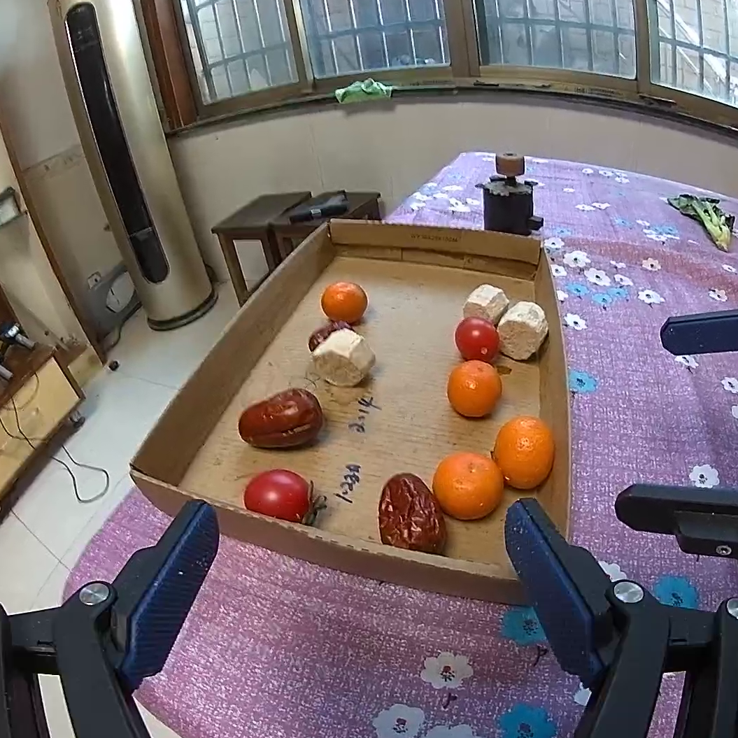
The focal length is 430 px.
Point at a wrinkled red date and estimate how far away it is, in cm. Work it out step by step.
Position in the image: (410, 517)
Edges: (378, 513), (443, 513)
Apparent span = 443 - 378 = 65 px
Actual span ≈ 2.9 cm
Distance = focal length · actual span / apparent span = 430 · 2.9 / 65 = 19.2 cm
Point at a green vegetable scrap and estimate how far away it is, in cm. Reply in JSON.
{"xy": [706, 211], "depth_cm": 44.0}
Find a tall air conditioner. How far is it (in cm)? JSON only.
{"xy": [103, 63], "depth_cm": 108.8}
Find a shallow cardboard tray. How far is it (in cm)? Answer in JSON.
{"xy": [395, 423], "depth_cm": 24.6}
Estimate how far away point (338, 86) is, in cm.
138.2
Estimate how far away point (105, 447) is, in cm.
136.4
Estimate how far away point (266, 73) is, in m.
1.528
